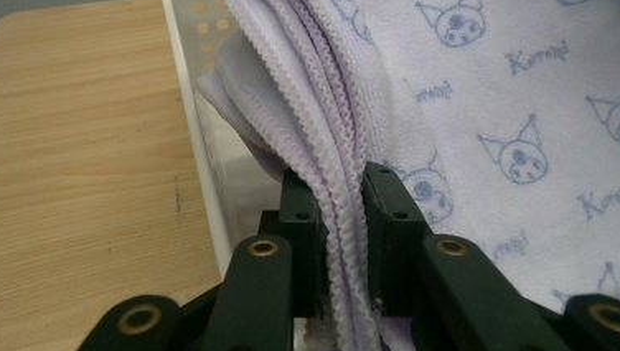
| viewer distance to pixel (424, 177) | 13.5 cm. |
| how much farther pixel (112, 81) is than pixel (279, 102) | 20.6 cm. |
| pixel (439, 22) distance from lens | 15.5 cm. |
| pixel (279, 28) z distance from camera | 9.9 cm. |
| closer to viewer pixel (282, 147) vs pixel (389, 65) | Pixel (282, 147). |
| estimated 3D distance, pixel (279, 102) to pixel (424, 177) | 6.8 cm. |
